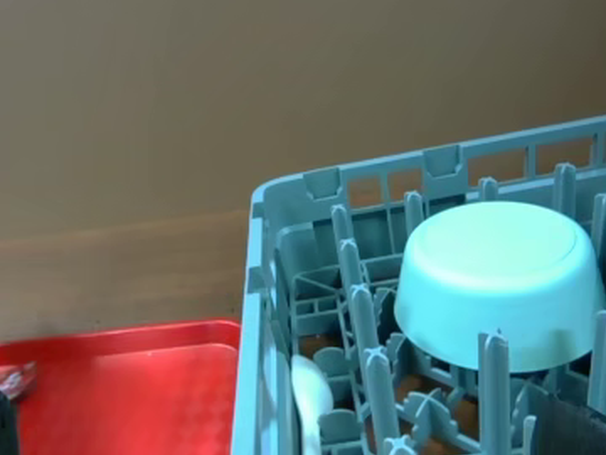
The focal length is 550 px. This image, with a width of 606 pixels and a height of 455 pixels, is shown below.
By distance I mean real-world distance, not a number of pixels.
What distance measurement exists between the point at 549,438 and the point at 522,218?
0.247 meters

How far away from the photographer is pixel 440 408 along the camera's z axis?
0.945 ft

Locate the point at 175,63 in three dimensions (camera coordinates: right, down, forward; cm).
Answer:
(-13.8, -17.8, 58.2)

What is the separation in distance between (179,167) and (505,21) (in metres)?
0.382

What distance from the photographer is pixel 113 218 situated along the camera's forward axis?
674 millimetres

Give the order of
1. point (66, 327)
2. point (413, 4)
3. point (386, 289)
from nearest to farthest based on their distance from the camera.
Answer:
1. point (386, 289)
2. point (66, 327)
3. point (413, 4)

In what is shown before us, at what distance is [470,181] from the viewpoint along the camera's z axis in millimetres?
450

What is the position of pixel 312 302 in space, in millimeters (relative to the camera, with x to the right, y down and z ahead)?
(6, 57, 417)

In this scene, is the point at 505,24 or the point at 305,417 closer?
the point at 305,417

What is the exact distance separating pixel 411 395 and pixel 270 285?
0.099 m

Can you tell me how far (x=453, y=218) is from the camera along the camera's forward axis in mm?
336

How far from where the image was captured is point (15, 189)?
0.664 metres

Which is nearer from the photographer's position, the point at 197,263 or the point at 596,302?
the point at 596,302

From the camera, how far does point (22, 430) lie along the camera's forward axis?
1.222ft

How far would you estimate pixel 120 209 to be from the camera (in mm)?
668

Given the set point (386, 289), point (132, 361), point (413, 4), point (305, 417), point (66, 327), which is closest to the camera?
point (305, 417)

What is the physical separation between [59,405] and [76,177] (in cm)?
33.9

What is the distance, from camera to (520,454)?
26.8 centimetres

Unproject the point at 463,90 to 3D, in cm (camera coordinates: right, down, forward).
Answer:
(16.7, -14.3, 57.5)

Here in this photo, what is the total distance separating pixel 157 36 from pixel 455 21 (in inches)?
12.10

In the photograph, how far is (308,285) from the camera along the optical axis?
0.433 meters

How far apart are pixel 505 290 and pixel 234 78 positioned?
404mm

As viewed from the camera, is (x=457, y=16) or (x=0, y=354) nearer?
(x=0, y=354)
